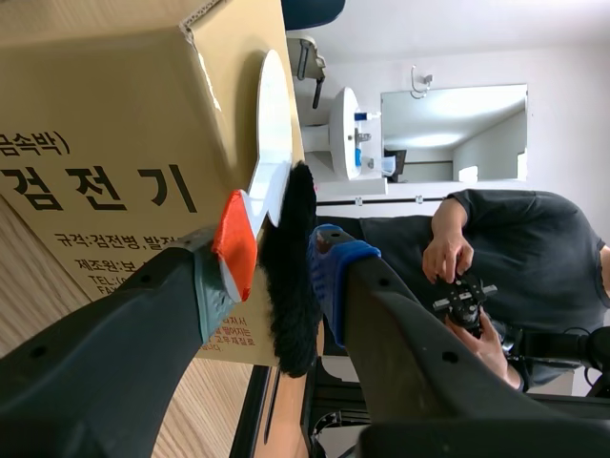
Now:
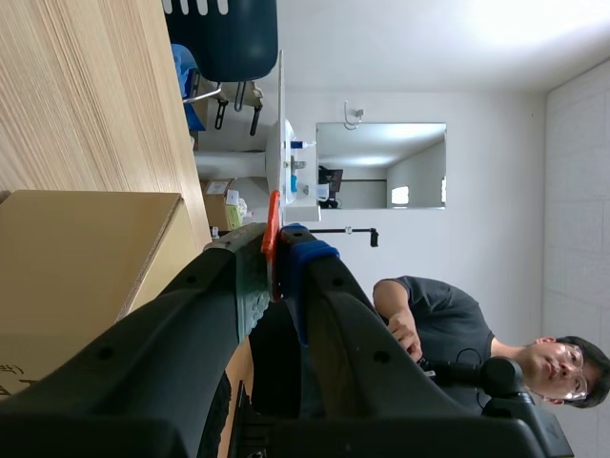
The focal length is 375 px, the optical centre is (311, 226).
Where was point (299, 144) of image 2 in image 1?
[363, 116]
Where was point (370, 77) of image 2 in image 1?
[439, 38]
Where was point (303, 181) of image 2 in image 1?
[368, 155]
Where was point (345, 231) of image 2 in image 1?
[415, 200]
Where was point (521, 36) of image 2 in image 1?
out of view
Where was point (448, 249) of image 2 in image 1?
hidden
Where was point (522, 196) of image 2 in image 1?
out of view
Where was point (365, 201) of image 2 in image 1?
[433, 176]
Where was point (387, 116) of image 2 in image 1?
[458, 81]
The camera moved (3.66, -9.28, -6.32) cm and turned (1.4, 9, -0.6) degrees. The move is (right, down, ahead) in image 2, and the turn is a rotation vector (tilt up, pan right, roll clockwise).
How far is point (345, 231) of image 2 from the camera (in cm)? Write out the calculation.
In image 1: (415, 200)
Lens distortion: small
With the camera's turn undone = (415, 200) rotated by (-1.4, -9, 0.6) degrees = (354, 211)
Disparity in y = 211 - 231 = -20 px
Pixels from centre = 211 - 226 = -15 px
Depth = (focal length * move down - pixels from centre * move ahead) / disparity = (375 * (-9.28) - (-15) * (-6.32)) / (-20) = (-3480 - 94.8) / (-20) = -3574.8 / (-20) = 178.7 cm
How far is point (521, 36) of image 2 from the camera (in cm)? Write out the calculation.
In image 1: out of view, so can't triangulate
Depth ≈ 177.8 cm
